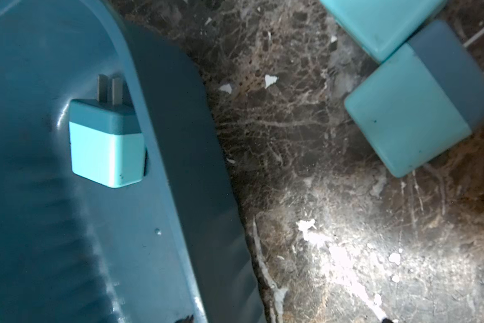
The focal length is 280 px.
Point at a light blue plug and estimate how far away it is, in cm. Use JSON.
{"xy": [108, 148], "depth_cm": 16.4}
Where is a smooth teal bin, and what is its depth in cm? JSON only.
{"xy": [97, 263], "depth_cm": 22.0}
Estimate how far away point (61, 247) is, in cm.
20.3
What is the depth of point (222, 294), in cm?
12.8
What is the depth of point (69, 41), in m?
0.155
